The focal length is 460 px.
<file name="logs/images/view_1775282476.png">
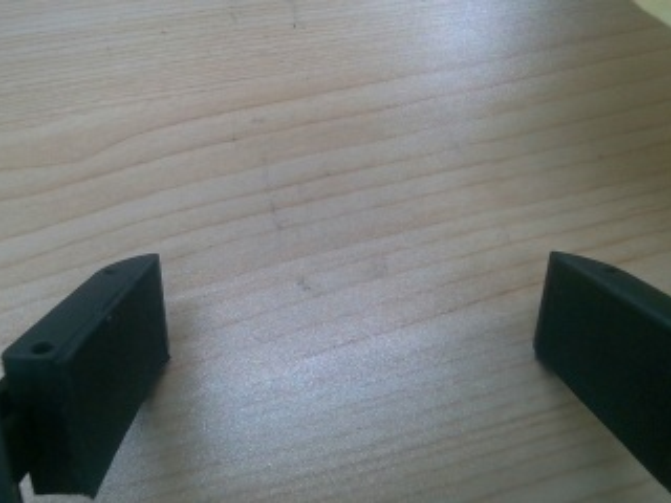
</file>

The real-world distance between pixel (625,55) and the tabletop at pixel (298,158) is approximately 11.6 centimetres.
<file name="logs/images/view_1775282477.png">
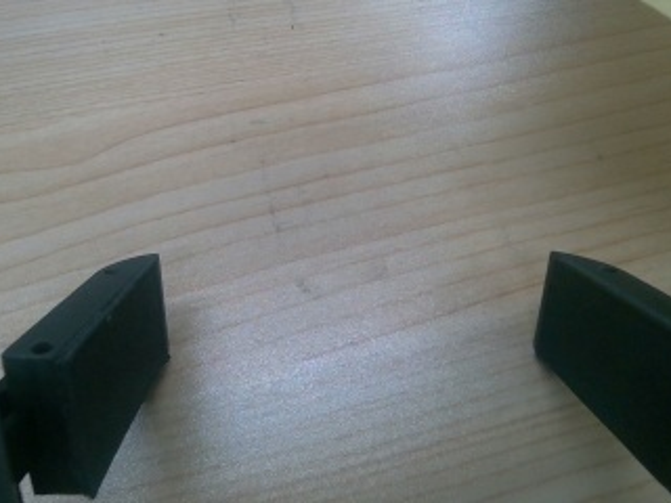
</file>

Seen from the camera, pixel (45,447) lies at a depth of 5.9 centimetres.
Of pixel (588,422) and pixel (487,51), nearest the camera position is pixel (588,422).
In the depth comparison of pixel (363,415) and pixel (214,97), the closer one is pixel (363,415).
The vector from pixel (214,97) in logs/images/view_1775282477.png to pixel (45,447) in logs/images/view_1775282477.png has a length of 11.0 centimetres.
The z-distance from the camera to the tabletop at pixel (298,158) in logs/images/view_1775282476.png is 13.1 centimetres.
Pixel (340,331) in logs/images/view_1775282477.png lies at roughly 11.0 centimetres from the camera.
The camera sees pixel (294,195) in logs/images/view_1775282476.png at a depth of 12.5 centimetres.
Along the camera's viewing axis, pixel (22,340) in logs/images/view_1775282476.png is 5.9 centimetres out.
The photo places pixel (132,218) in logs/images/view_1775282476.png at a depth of 11.9 centimetres.
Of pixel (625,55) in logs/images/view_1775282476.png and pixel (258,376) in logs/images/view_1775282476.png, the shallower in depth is pixel (258,376) in logs/images/view_1775282476.png.
